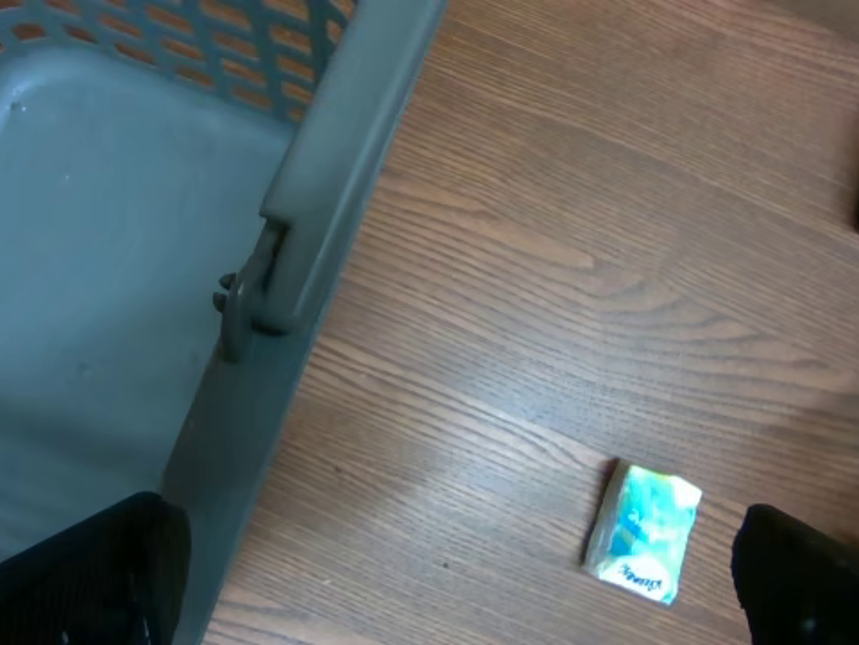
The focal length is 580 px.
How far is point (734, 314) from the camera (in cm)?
41.3
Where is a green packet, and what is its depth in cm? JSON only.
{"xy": [637, 545], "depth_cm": 34.9}
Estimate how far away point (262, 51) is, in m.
0.300
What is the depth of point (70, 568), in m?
0.071
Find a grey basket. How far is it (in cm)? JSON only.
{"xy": [104, 124], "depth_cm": 37.8}
